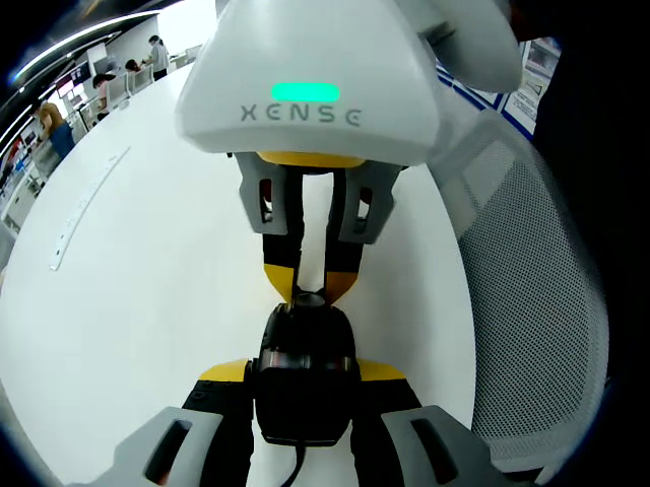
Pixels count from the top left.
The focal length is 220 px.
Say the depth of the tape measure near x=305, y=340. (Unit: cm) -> Estimated at 8.5 cm.
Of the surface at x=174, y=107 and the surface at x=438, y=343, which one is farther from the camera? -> That would be the surface at x=174, y=107.
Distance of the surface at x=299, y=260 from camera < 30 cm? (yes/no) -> Yes
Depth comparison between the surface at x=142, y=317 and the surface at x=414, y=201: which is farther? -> Looks like the surface at x=414, y=201.
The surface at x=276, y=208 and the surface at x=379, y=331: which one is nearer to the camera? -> It looks like the surface at x=276, y=208 is nearer.
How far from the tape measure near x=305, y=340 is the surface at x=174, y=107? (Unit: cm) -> approx 65.1 cm
